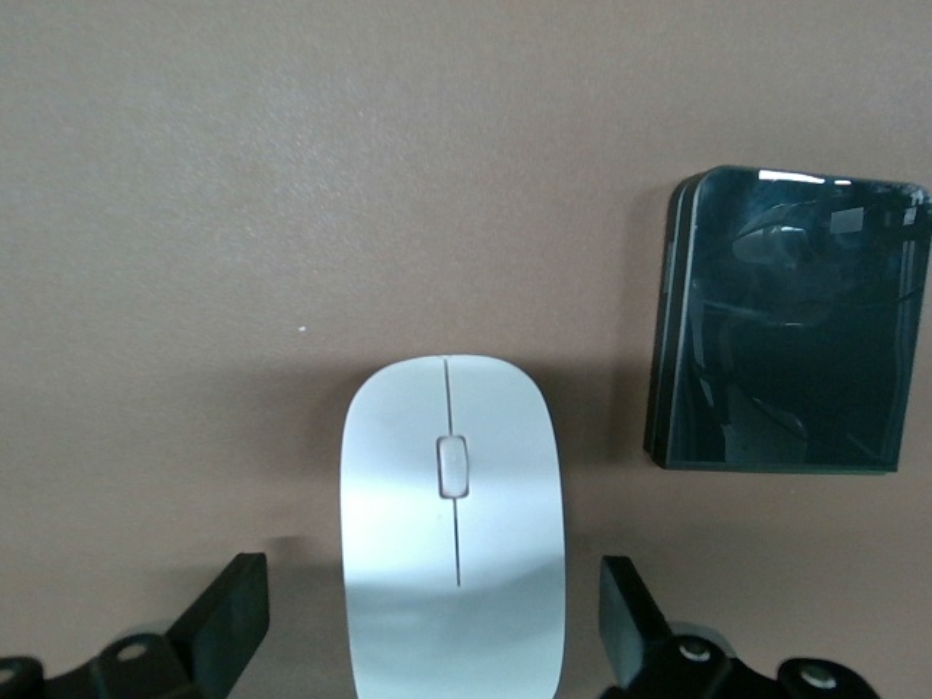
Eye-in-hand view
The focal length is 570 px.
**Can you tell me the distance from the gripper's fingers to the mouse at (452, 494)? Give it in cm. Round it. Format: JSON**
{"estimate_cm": 3}

